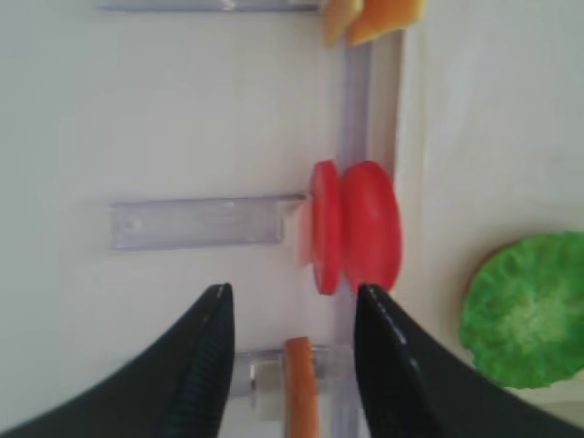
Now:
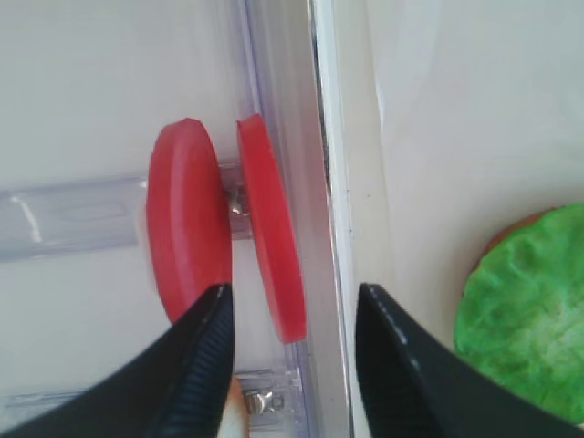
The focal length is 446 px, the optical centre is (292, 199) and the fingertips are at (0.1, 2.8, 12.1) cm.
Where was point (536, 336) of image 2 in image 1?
[512, 321]
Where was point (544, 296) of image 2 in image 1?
[519, 293]
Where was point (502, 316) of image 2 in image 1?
[492, 305]
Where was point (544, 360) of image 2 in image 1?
[516, 340]
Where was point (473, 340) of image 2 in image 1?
[473, 320]
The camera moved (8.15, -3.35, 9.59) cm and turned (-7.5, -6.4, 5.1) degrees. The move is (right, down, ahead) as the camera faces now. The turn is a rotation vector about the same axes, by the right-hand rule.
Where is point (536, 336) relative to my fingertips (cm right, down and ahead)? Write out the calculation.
Same point in image 1: (512, 321)
Lens distortion: small
Corrected for the turn = (512, 321) rotated by (7.5, 6.4, -5.1) degrees = (579, 243)
Parallax in y = 243 - 336 = -93 px
Pixels from centre = 243 - 199 = 44 px
Depth = (focal length * move down - pixels from centre * move ahead) / parallax = (446 * (-3.35) - 44 * 9.59) / (-93) = (-1494.1 - 421.96) / (-93) = -1916.06 / (-93) = 20.6 cm
Right of the camera ~ 11.2 cm
Down from the camera ~ 6.2 cm
Offset = (right, down, depth) - fingertips = (11.2, 6.2, 20.6) - (0.1, 2.8, 12.1) = (11.1, 3.4, 8.5) cm
Would closing now pinch that exact spot? no
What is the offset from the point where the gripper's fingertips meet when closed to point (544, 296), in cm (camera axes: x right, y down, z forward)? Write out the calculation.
Same point in image 1: (519, 293)
Lens distortion: small
Corrected for the turn = (519, 293) rotated by (7.5, 6.4, -5.1) degrees = (587, 214)
Parallax in y = 214 - 296 = -82 px
Pixels from centre = 214 - 199 = 15 px
Depth = (focal length * move down - pixels from centre * move ahead) / parallax = (446 * (-3.35) - 15 * 9.59) / (-82) = (-1494.1 - 143.85) / (-82) = -1637.95 / (-82) = 20.0 cm
Right of the camera = (x - centre x) * depth / focal length = (544 - 292) * 20.0 / 446 = 11.3 cm
Down from the camera = (y - centre y) * depth / focal length = (296 - 199) * 20.0 / 446 = 4.3 cm
Offset = (right, down, depth) - fingertips = (11.3, 4.3, 20.0) - (0.1, 2.8, 12.1) = (11.2, 1.5, 7.9) cm
Would closing now pinch that exact spot? no
